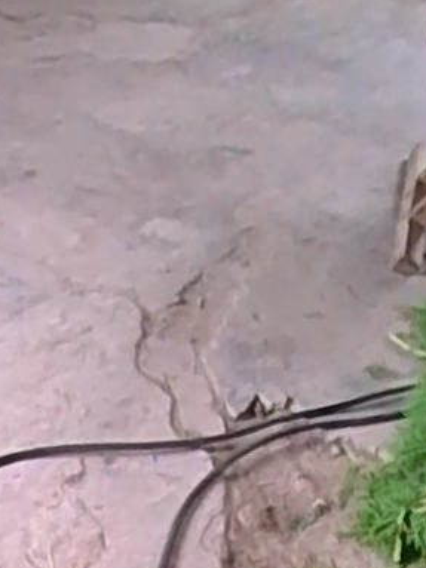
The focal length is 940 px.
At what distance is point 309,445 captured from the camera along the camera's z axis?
1013 mm

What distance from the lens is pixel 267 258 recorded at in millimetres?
1273

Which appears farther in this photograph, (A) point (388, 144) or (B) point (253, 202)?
(A) point (388, 144)

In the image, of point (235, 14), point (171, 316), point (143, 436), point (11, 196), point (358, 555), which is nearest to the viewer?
point (358, 555)

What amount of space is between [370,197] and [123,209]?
362mm

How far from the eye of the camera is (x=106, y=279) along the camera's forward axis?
1.221m

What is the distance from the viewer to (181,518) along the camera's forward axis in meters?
0.914

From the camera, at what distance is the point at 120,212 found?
133.7 cm

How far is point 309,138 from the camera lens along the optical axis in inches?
60.38

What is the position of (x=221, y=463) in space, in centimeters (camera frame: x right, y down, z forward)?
(0.9, 18.8, 97.4)

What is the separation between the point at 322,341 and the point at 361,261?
0.175 metres

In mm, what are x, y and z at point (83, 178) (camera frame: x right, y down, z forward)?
(-185, -150, 1392)

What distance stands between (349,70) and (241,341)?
30.27 inches

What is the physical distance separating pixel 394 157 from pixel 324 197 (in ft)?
0.566

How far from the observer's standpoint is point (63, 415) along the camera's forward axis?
1.017 metres

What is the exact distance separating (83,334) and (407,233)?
1.521ft

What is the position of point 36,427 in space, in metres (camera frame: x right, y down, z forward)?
(-0.186, 0.153, 0.999)

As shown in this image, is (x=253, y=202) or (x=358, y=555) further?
(x=253, y=202)

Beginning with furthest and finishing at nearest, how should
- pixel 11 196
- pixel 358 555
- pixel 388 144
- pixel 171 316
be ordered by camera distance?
pixel 388 144 > pixel 11 196 > pixel 171 316 > pixel 358 555

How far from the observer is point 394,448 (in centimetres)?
99.4

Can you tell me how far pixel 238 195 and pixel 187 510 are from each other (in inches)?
23.61

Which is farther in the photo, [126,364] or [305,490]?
[126,364]

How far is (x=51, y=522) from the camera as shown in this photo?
0.907 meters
